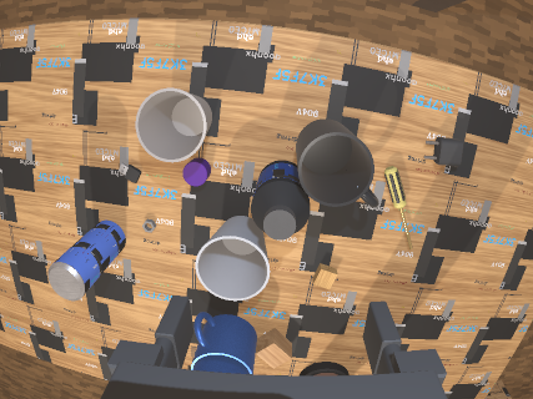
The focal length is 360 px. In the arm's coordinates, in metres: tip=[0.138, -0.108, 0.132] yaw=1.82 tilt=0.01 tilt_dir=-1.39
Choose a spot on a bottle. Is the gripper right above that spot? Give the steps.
Bottle: at (280, 201)
Going straight down, the gripper lands at: (283, 193)
Gap right in the image ≈ -0.002 m
Gap up in the image ≈ -0.006 m
Image right, in the arm's axes = (cos(yaw), sin(yaw)) = (cos(1.82), sin(1.82)) = (-0.247, 0.969)
Image up, in the arm's axes = (-sin(yaw), cos(yaw)) = (-0.969, -0.247)
Move = gap right · image right + gap up · image up = -0.002 · (-0.247, 0.969) + (-0.006) · (-0.969, -0.247) = (0.006, 0.000) m
Goal = tip + move = (0.138, -0.108) + (0.006, 0.000) = (0.144, -0.108) m
Length of the move = √(0.006² + 0.000²) = 0.006 m
Lined up (within 0.02 m)? 0.006 < 0.02, so yes
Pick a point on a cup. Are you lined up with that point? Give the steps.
Cup: at (235, 261)
Going straight down, the gripper lands at: (283, 193)
Gap right in the image ≈ -0.061 m
Gap up in the image ≈ -0.125 m
Image right, in the arm's axes = (cos(yaw), sin(yaw)) = (cos(1.82), sin(1.82)) = (-0.247, 0.969)
Image up, in the arm's axes = (-sin(yaw), cos(yaw)) = (-0.969, -0.247)
Move = gap right · image right + gap up · image up = -0.061 · (-0.247, 0.969) + (-0.125) · (-0.969, -0.247) = (0.136, -0.028) m
Goal = tip + move = (0.138, -0.108) + (0.136, -0.028) = (0.274, -0.136) m
Length of the move = √(0.136² + (-0.028)²) = 0.139 m
Lined up (within 0.02 m)? 0.139 ≥ 0.02, so no
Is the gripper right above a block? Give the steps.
Block: at (325, 276)
Going straight down, the gripper lands at: (283, 193)
Gap right in the image ≈ 0.060 m
Gap up in the image ≈ -0.144 m
Image right, in the arm's axes = (cos(yaw), sin(yaw)) = (cos(1.82), sin(1.82)) = (-0.247, 0.969)
Image up, in the arm's axes = (-sin(yaw), cos(yaw)) = (-0.969, -0.247)
Move = gap right · image right + gap up · image up = 0.060 · (-0.247, 0.969) + (-0.144) · (-0.969, -0.247) = (0.125, 0.094) m
Goal = tip + move = (0.138, -0.108) + (0.125, 0.094) = (0.263, -0.014) m
Length of the move = √(0.125² + 0.094²) = 0.156 m
Lined up (within 0.02 m)? 0.156 ≥ 0.02, so no
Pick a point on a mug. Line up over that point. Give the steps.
Mug: at (335, 165)
Going straight down, the gripper lands at: (283, 193)
Gap right in the image ≈ 0.062 m
Gap up in the image ≈ 0.006 m
Image right, in the arm's axes = (cos(yaw), sin(yaw)) = (cos(1.82), sin(1.82)) = (-0.247, 0.969)
Image up, in the arm's axes = (-sin(yaw), cos(yaw)) = (-0.969, -0.247)
Move = gap right · image right + gap up · image up = 0.062 · (-0.247, 0.969) + 0.006 · (-0.969, -0.247) = (-0.021, 0.059) m
Goal = tip + move = (0.138, -0.108) + (-0.021, 0.059) = (0.117, -0.049) m
Length of the move = √((-0.021)² + 0.059²) = 0.063 m
Lined up to begin with (within 0.02 m)? 0.063 ≥ 0.02, so no
